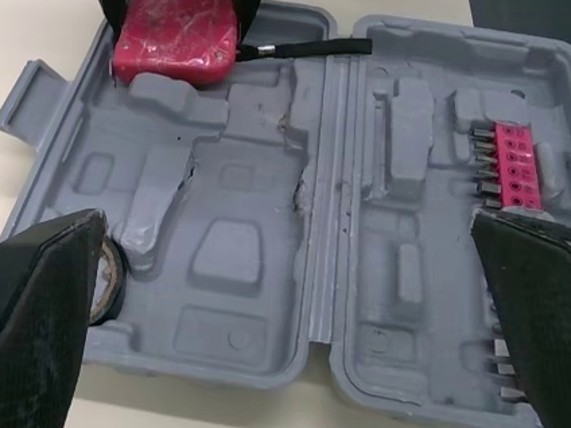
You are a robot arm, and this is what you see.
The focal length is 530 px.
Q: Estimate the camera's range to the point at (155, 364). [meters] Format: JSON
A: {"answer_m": 0.176}
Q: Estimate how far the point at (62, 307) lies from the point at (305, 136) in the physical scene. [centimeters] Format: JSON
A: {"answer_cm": 17.4}
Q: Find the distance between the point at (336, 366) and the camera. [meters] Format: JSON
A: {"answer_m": 0.180}
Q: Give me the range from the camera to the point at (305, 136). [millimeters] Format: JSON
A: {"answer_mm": 239}
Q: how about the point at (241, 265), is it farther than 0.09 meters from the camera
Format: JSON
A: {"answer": true}
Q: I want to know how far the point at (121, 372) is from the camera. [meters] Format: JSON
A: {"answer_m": 0.183}
